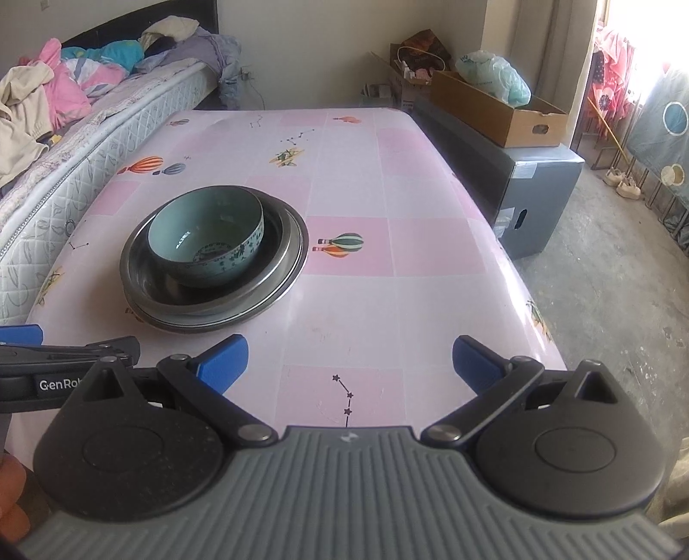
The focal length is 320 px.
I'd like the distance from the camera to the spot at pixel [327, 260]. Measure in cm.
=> roughly 33.6 cm
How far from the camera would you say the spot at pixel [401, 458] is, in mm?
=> roughly 50 mm
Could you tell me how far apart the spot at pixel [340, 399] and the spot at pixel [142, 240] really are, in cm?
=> roughly 24.0 cm
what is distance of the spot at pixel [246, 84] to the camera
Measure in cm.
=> roughly 166.9 cm
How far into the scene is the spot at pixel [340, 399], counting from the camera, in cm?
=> roughly 23.3 cm
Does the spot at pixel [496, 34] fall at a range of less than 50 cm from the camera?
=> no
